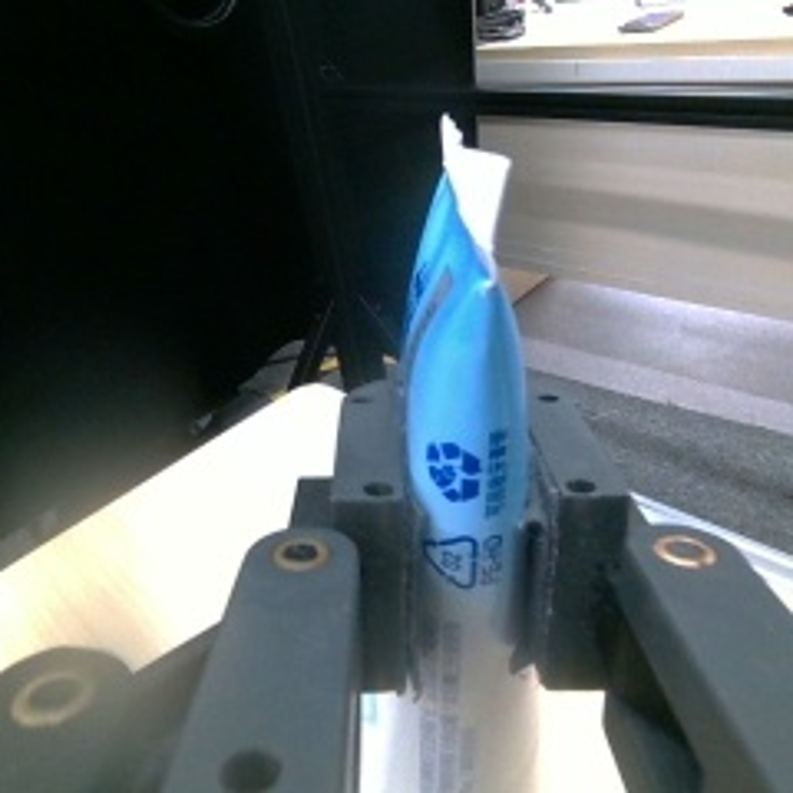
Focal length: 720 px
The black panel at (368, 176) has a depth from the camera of 139.9 cm.
